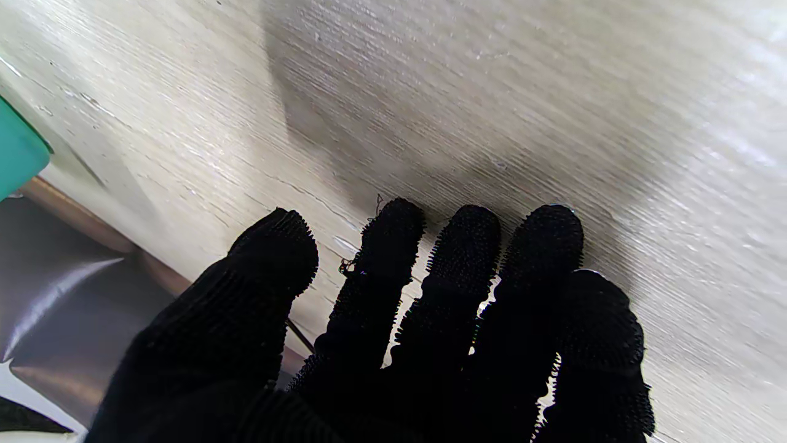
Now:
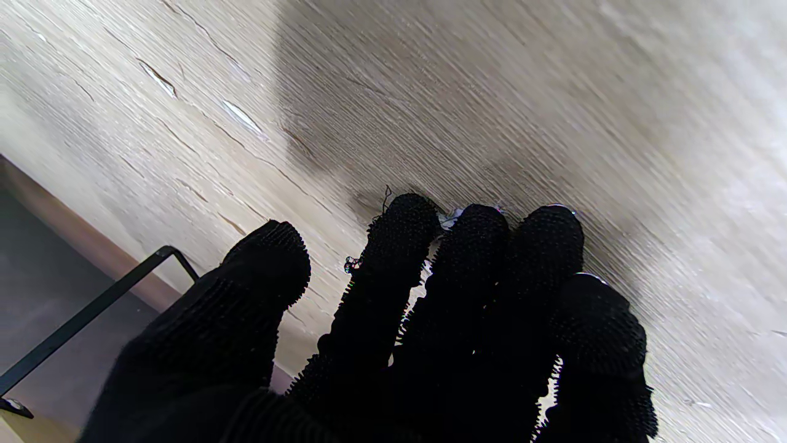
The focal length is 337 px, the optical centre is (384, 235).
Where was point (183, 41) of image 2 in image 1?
[312, 203]
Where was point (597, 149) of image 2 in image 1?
[632, 283]
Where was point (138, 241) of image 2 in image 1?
hidden
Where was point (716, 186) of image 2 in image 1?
[731, 310]
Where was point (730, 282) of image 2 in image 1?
[768, 368]
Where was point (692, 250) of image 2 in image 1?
[728, 346]
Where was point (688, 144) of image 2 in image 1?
[699, 286]
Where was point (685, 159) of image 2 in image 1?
[700, 293]
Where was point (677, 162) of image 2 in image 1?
[695, 295]
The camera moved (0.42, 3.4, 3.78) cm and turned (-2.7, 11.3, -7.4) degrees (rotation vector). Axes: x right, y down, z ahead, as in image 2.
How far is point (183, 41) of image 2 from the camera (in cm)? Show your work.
In image 1: (312, 203)
Lens distortion: small
With the camera's turn undone = (312, 203) rotated by (2.7, -11.3, 7.4) degrees = (244, 170)
Disparity in y = 170 − 41 = 129 px
Pixels from centre = 170 − 235 = -65 px
Depth = (focal length × move down − pixels from centre × move ahead) ÷ disparity = (337 × 3.4 − (-65) × 3.78) ÷ 129 = (1145.8 − (-245.7)) ÷ 129 = 1391.5 ÷ 129 = 10.8 cm
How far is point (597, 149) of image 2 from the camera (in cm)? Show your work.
In image 1: (632, 283)
Lens distortion: small
With the camera's turn undone = (632, 283) rotated by (2.7, -11.3, 7.4) degrees = (534, 286)
Disparity in y = 286 − 149 = 137 px
Pixels from centre = 286 − 235 = 51 px
Depth = (focal length × move down − pixels from centre × move ahead) ÷ disparity = (337 × 3.4 − 51 × 3.78) ÷ 137 = (1145.8 − 192.78) ÷ 137 = 953.02 ÷ 137 = 7.0 cm
